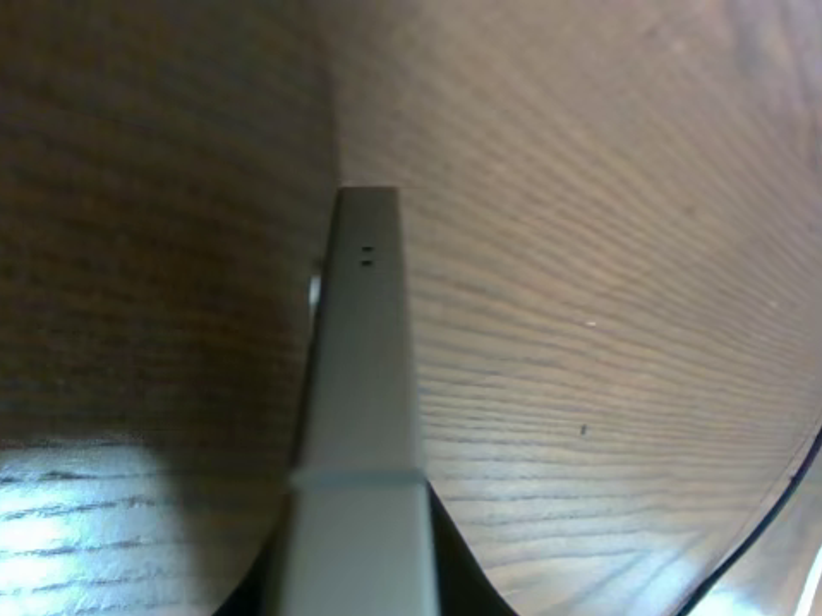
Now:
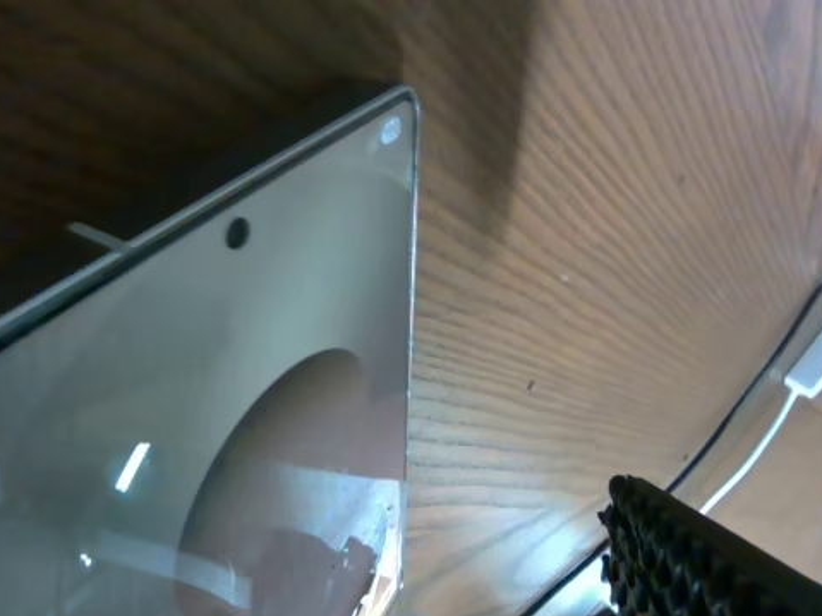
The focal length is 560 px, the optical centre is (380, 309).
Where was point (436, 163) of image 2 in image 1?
[437, 252]
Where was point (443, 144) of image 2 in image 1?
[440, 235]
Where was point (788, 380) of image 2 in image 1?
out of view
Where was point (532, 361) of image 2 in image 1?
[579, 406]
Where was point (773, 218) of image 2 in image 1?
[809, 220]
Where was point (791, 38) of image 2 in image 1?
[768, 60]
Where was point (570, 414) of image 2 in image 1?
[636, 451]
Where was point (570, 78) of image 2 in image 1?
[547, 152]
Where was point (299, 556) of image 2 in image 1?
out of view
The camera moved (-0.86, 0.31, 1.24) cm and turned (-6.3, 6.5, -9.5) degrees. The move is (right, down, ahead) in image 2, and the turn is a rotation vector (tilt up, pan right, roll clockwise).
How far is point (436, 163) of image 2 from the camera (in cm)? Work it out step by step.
Match in image 1: (437, 252)
Lens distortion: small
Without the rotation = (437, 252) rotated by (6.3, -6.5, 9.5) degrees = (388, 195)
Disparity in x = 388 - 436 = -48 px
Pixels from centre = 388 - 380 = 8 px
Depth = (focal length * move right - pixels from centre * move ahead) / disparity = (560 * (-0.86) - 8 * 1.24) / (-48) = (-481.6 - 9.92) / (-48) = -491.52 / (-48) = 10.2 cm
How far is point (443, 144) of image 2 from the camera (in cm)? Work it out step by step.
Match in image 1: (440, 235)
Lens distortion: small
Without the rotation = (440, 235) rotated by (6.3, -6.5, 9.5) degrees = (394, 178)
Disparity in x = 394 - 443 = -49 px
Pixels from centre = 394 - 380 = 14 px
Depth = (focal length * move right - pixels from centre * move ahead) / disparity = (560 * (-0.86) - 14 * 1.24) / (-49) = (-481.6 - 17.36) / (-49) = -498.96 / (-49) = 10.2 cm
